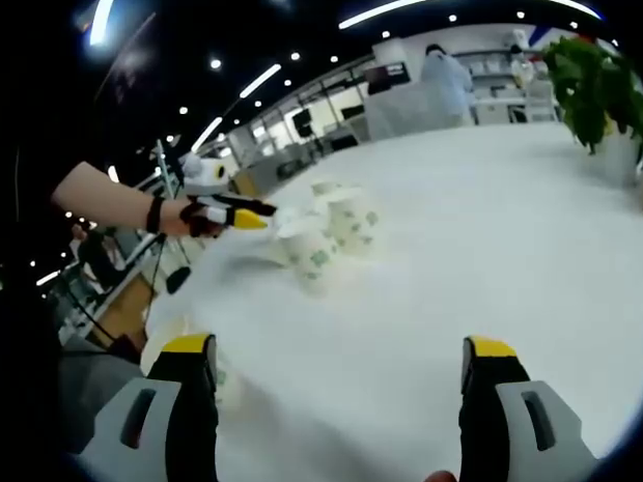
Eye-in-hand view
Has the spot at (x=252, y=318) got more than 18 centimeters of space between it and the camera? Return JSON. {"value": true}
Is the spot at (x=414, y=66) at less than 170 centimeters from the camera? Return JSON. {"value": false}
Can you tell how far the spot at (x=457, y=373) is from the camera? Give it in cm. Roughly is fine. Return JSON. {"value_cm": 11}
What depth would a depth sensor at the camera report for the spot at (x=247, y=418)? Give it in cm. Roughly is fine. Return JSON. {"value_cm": 14}
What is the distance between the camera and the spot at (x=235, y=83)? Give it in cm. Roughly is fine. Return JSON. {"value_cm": 350}
